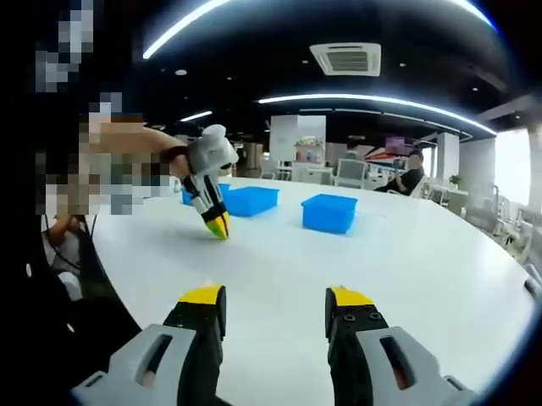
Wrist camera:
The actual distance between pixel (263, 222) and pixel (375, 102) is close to 4.631 meters.
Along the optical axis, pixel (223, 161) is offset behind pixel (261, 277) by 0.048 meters.
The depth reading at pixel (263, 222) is 0.445 meters.
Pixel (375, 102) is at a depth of 3.381 meters.
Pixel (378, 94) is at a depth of 2.729 meters.
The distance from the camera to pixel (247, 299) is 0.184 meters.
